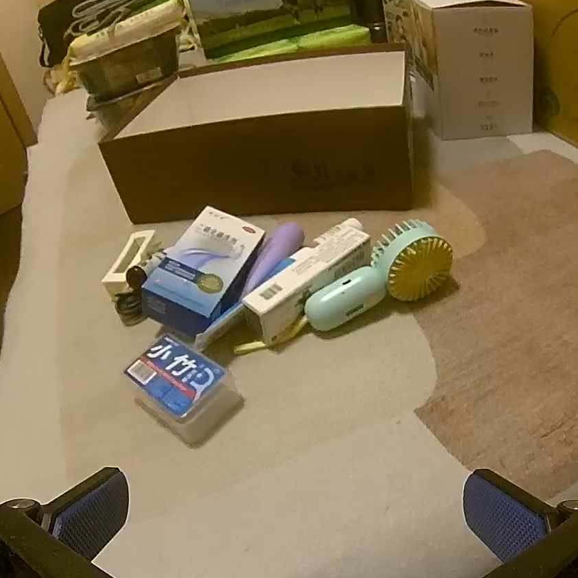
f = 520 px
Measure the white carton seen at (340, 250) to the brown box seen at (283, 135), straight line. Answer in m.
0.148 metres
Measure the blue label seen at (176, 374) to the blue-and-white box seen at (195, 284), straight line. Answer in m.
0.087 metres
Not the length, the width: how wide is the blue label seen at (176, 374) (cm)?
4.9 centimetres
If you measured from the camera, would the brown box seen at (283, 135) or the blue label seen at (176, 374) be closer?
the blue label
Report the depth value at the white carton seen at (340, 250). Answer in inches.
16.9 inches
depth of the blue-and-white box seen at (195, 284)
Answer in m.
0.425 metres
